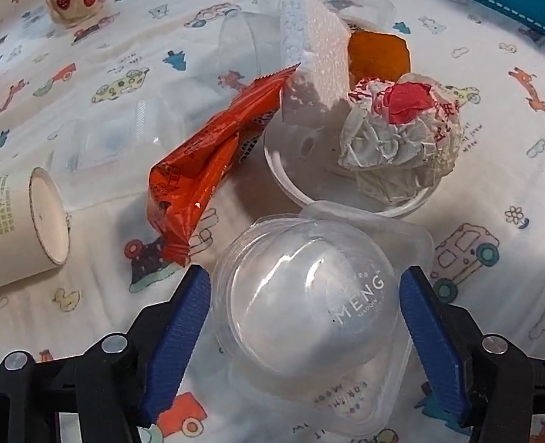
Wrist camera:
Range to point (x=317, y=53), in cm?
About 15.2 centimeters
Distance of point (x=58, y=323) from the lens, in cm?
About 16.4 centimeters
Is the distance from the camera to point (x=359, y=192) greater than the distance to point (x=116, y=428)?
Yes
